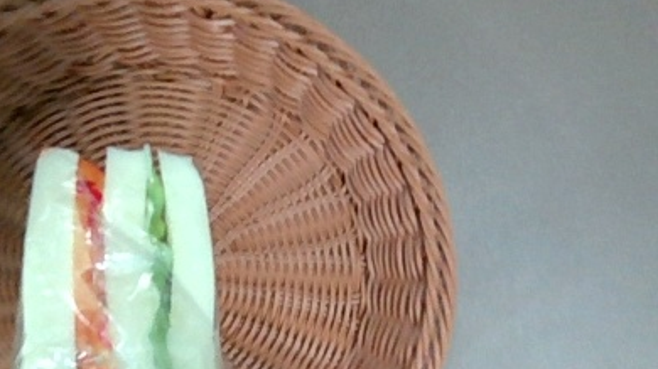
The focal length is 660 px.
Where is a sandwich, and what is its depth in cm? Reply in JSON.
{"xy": [118, 342], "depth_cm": 15.6}
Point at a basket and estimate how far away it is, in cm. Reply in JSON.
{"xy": [324, 258], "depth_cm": 34.7}
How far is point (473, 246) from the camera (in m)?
0.36
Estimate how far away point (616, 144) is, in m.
0.36
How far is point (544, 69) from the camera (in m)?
0.35
